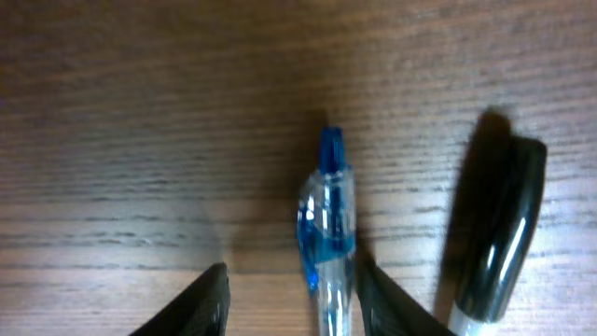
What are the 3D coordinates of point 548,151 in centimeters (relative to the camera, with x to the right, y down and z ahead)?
(6.3, -0.4, 7.5)

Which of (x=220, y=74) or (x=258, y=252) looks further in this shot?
(x=258, y=252)

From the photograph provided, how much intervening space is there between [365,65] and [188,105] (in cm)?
4.6

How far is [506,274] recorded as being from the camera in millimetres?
77

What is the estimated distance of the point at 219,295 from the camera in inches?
3.30

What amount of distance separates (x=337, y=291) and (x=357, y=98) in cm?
5.8

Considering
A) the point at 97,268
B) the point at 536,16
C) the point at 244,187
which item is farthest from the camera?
the point at 97,268

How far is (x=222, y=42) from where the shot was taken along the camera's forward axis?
72 mm

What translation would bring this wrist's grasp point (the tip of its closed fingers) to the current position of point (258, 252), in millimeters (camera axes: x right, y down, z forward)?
(-12, -8, 2)

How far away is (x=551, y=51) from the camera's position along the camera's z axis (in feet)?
0.217

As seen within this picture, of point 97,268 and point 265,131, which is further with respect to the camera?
point 97,268

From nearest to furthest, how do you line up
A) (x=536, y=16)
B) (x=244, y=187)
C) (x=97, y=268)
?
(x=536, y=16), (x=244, y=187), (x=97, y=268)

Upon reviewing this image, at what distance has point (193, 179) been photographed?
3.48 inches

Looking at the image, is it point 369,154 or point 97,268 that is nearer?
point 369,154

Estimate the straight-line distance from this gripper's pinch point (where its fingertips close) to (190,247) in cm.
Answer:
3.6

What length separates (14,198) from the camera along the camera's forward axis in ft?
0.323

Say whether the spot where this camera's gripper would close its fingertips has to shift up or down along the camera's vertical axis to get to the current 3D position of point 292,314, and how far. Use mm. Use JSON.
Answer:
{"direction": "down", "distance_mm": 17}

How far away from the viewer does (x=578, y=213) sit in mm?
81

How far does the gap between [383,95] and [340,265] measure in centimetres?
4.9

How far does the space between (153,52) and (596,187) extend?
11.7 cm

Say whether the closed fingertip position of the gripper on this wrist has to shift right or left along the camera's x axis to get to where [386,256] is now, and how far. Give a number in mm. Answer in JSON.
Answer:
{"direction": "right", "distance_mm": 28}

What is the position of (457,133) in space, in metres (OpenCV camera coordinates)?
(0.040, -0.008, 0.075)

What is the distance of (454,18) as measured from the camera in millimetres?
65

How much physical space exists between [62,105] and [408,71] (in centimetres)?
9.2

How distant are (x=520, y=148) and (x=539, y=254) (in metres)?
0.038

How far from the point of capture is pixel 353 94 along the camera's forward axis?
0.074 meters

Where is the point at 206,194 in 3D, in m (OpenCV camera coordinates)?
(-0.027, 0.008, 0.090)
